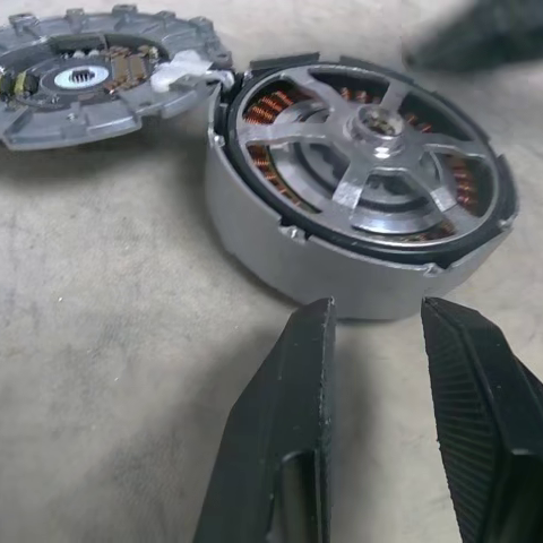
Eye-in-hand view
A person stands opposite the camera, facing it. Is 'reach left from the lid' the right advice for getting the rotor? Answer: yes
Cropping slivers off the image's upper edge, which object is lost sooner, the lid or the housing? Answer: the lid
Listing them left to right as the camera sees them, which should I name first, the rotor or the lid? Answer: the lid
